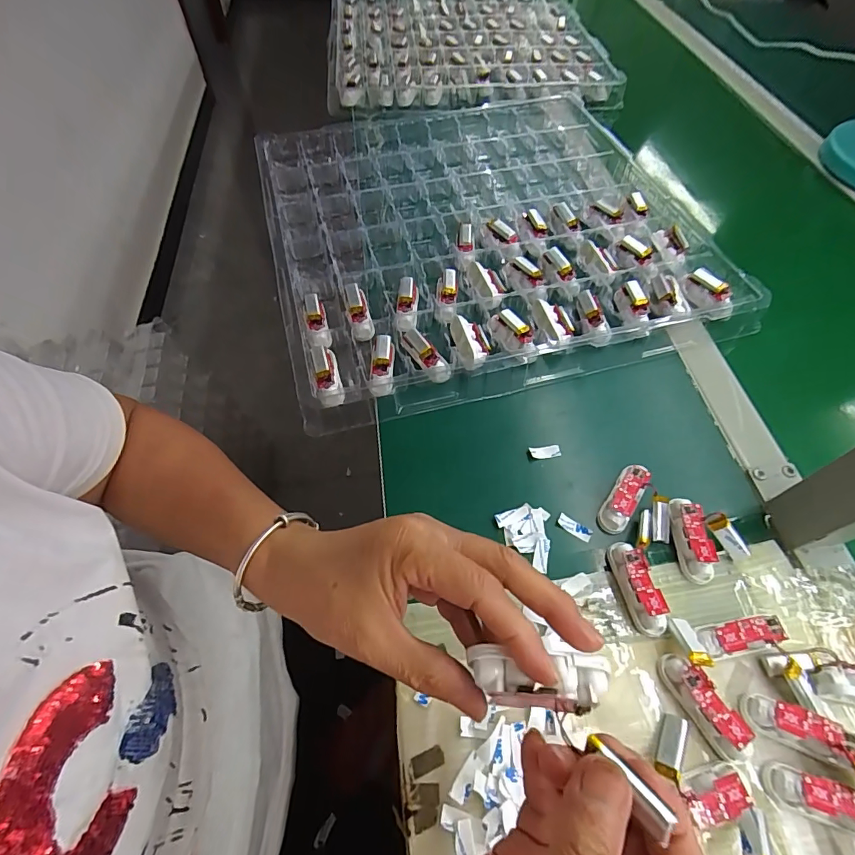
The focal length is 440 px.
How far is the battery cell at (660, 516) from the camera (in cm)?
33.8
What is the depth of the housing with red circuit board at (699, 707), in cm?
27.4
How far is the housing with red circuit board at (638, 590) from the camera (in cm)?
31.2
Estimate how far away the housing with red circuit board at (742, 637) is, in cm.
29.3
